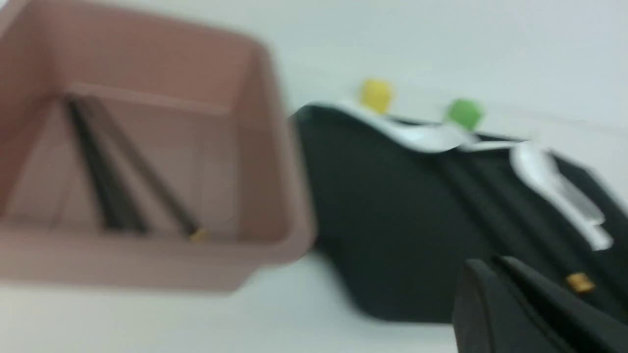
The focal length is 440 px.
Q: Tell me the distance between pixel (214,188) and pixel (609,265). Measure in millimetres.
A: Around 434 mm
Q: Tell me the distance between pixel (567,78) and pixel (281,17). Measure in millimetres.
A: Around 480 mm
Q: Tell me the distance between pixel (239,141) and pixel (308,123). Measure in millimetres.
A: Around 97 mm
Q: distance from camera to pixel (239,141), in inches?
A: Around 17.5 in
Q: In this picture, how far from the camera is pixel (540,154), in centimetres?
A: Around 58.4 cm
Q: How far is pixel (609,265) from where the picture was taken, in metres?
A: Around 0.491 m
